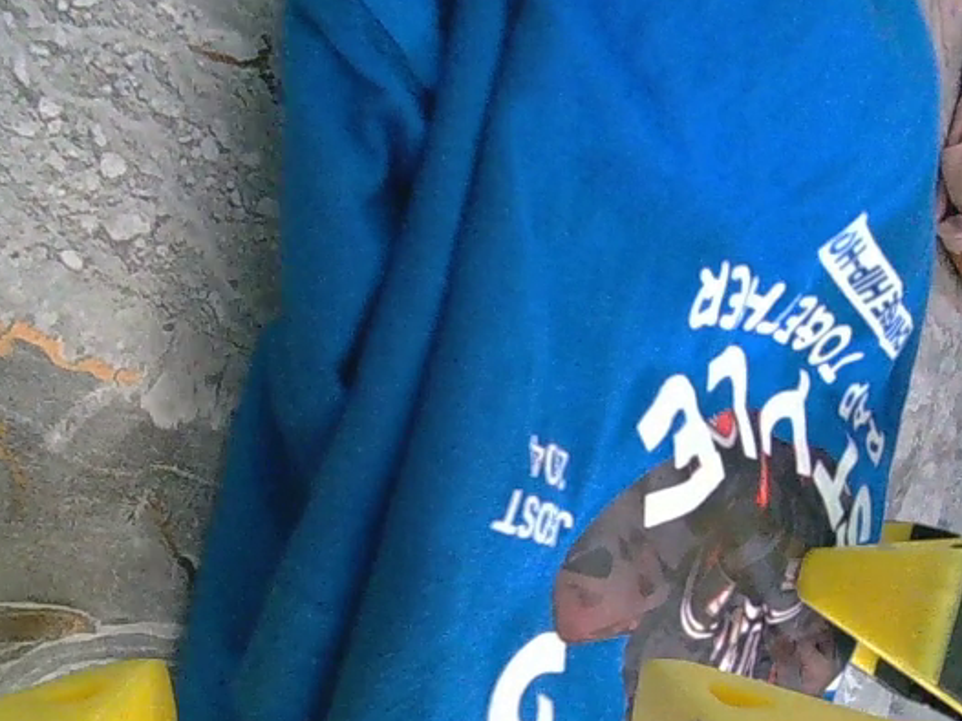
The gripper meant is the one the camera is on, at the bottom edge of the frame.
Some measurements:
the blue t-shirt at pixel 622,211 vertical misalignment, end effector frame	Up: 0.05 m.
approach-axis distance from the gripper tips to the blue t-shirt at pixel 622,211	0.06 m.
